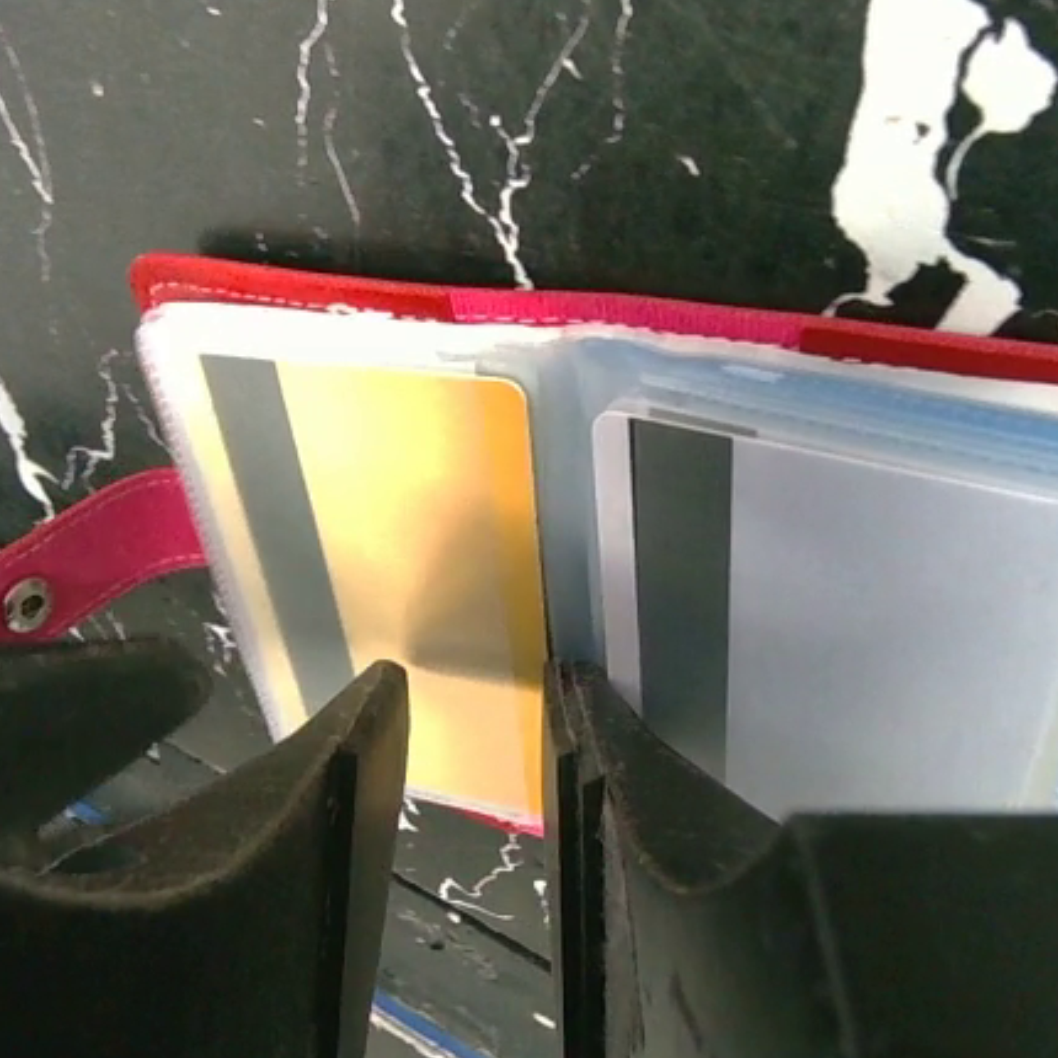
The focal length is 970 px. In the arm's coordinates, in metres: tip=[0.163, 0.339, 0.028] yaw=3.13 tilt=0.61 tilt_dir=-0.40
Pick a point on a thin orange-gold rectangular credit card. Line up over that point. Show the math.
Thin orange-gold rectangular credit card: at (367, 490)
Where the gripper would land: (486, 662)
Gap right in the picture: about -0.018 m
Gap up in the picture: about 0.027 m
Picture right, in the arm's axes = (cos(yaw), sin(yaw)) = (cos(3.13), sin(3.13)) = (-1.000, 0.012)
Picture up, in the arm's axes = (-sin(yaw), cos(yaw)) = (-0.012, -1.000)
Move = gap right * picture right + gap up * picture up = -0.018 * (-1.000, 0.012) + 0.027 * (-0.012, -1.000) = (0.018, -0.027) m
Target = tip + move = (0.163, 0.339) + (0.018, -0.027) = (0.181, 0.312) m
Length of the move = sqrt(0.018^2 + (-0.027)^2) = 0.032 m
Lined up to begin with (within 0.02 m)? 0.032 >= 0.02, so no
